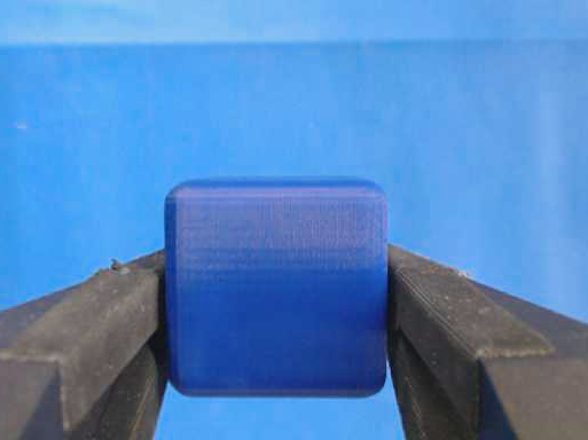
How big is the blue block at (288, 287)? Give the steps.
Real size ~ 4.1 cm
Endpoints: (165, 287), (386, 287)
Size in the image = 386 - 165 = 221 px
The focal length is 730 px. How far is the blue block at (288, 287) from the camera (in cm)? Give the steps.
Depth = focal length * real size / size in the image = 730 * 4.1 / 221 = 13.5 cm
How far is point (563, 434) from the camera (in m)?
0.09
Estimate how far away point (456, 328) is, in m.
0.11
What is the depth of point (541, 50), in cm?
34.6
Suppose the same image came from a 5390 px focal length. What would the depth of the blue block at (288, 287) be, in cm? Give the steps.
Depth = focal length * real size / size in the image = 5390 * 4.1 / 221 = 100.0 cm
